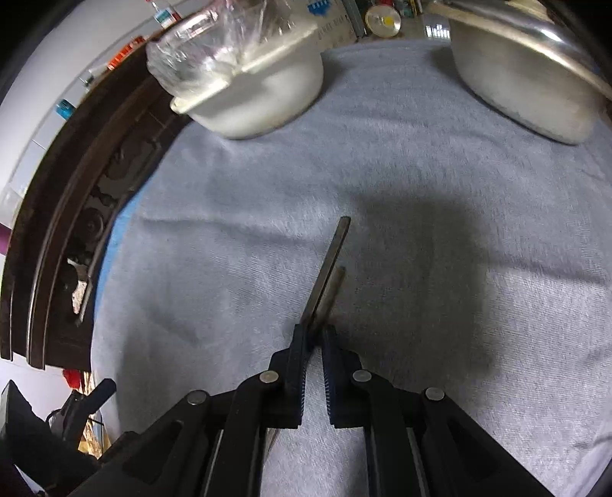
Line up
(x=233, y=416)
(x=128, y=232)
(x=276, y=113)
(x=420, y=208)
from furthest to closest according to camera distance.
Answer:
(x=128, y=232) > (x=276, y=113) > (x=420, y=208) > (x=233, y=416)

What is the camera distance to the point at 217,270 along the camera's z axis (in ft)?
0.558

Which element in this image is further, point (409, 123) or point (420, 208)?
point (409, 123)

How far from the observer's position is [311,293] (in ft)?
0.446

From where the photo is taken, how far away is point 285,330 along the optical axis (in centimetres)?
13.5

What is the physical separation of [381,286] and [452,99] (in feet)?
0.633

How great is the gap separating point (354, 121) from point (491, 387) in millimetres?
216

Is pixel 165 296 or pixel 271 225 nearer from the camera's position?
pixel 271 225

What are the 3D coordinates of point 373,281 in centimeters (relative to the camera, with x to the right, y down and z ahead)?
(3.4, 0.7, 12.5)

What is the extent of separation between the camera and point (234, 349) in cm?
14.3

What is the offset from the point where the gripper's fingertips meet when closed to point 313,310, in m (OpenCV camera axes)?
(0.001, -0.014, 0.003)

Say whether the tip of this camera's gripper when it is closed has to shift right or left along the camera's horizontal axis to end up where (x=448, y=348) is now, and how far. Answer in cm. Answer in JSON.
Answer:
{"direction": "right", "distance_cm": 6.8}

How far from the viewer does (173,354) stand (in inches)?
6.40

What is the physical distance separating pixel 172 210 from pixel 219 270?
12.6cm

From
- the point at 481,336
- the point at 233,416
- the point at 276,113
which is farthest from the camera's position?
the point at 276,113

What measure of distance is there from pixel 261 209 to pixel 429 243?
0.121m

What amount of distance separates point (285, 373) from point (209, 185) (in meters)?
0.203

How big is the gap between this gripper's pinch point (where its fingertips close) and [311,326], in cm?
0.5

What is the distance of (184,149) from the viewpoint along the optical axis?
27.6 cm

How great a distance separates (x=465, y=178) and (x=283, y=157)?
0.477ft

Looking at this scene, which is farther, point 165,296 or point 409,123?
point 165,296

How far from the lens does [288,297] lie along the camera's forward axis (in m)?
0.141

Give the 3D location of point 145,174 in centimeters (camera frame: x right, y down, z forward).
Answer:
(-28.6, -16.5, 31.0)

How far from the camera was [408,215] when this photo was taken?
129mm

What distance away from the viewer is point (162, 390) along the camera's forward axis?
0.156 metres

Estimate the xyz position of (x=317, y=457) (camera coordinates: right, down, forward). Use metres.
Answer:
(0.004, 0.106, 0.102)

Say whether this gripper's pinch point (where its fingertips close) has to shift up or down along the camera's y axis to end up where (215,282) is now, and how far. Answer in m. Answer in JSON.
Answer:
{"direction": "up", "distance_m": 0.027}
